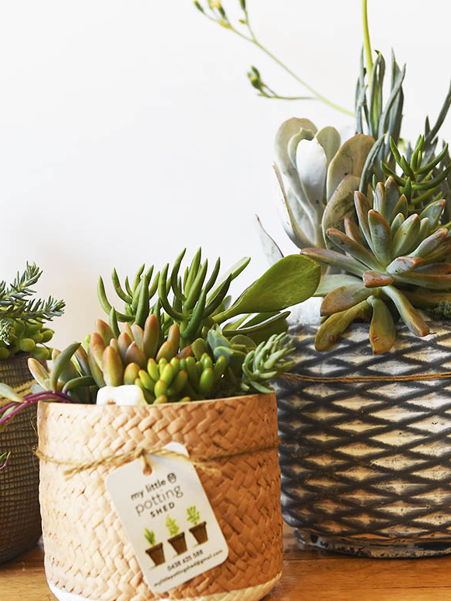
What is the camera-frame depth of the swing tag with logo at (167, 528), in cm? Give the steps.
Edges: (139, 457), (190, 579)
True size parallel to the image plane: about 10.5 cm
Apparent size = sqrt((190 - 139)^2 + (579 - 457)^2) = 132 px
Focal length: about 780 px
Distance from the camera = focal length * true size / apparent size = 780 * 10.5 / 132 = 62.0 cm
